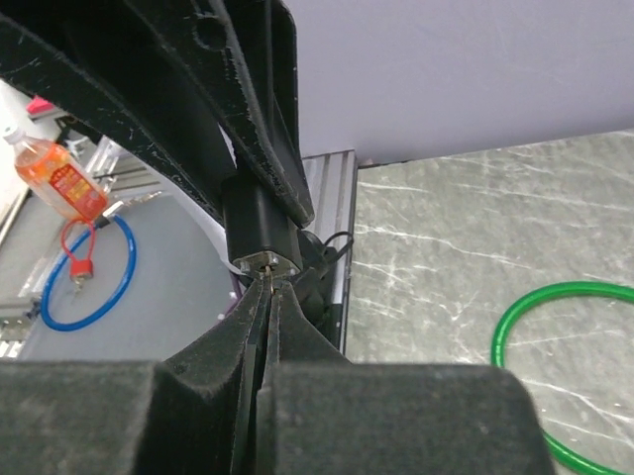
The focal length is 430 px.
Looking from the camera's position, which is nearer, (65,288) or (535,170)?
(535,170)

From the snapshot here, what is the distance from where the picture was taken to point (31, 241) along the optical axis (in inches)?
90.04

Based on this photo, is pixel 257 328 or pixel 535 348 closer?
pixel 257 328

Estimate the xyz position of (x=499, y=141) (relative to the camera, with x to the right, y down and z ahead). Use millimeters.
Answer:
(260, -138, 631)

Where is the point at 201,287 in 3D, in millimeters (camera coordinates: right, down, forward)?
(-165, 71, 601)

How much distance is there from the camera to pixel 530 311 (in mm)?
457

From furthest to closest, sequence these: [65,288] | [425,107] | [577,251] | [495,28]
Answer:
[65,288], [425,107], [495,28], [577,251]

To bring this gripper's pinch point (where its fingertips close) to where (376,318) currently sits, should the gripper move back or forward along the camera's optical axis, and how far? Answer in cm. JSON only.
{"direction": "forward", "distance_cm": 35.3}

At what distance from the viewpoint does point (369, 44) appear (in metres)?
0.56

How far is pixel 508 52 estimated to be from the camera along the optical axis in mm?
544

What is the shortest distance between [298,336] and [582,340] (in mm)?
427

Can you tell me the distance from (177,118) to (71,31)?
42 millimetres

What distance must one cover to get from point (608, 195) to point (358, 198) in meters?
0.30

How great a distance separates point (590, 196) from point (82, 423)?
1.973 ft

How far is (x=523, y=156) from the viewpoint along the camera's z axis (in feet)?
1.94

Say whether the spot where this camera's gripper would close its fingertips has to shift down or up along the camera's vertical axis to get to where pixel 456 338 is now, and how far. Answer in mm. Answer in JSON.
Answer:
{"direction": "down", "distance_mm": 88}

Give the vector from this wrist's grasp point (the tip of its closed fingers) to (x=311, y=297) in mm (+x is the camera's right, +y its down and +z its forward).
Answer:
(9, 47, 319)

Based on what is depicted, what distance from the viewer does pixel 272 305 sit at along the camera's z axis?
0.12 m

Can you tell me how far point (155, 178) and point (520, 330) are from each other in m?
0.68

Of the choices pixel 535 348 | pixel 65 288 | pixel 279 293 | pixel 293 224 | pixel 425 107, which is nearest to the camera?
pixel 279 293

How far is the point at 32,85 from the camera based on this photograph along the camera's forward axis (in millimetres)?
108

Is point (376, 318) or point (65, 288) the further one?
point (65, 288)

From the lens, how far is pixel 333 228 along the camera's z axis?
0.60 metres

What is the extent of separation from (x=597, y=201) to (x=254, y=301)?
0.53 m

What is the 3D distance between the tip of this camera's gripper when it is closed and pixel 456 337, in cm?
36.2

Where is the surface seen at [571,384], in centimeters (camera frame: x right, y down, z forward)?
(23.1, 13.4, 40.5)

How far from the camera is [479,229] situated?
1.766 ft
